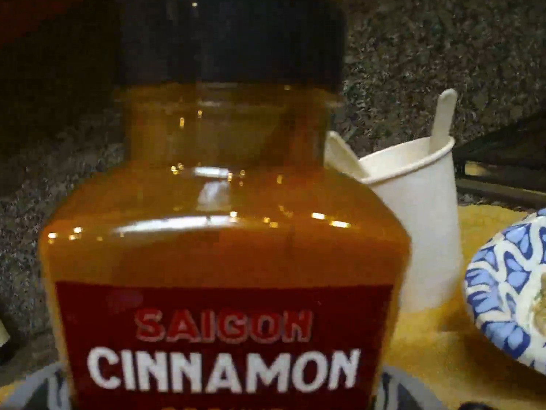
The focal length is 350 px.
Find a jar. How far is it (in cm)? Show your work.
Location: (221, 291)
Edges: (41, 232), (396, 314)
Apparent size = sqrt((396 - 41)^2 + (314 - 232)^2) = 364 px
Actual size ≈ 7.4 cm
Distance = focal length * actual size / apparent size = 350 * 7.4 / 364 = 7.1 cm
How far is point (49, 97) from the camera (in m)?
0.522
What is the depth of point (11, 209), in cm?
56.6
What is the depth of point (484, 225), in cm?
31.2
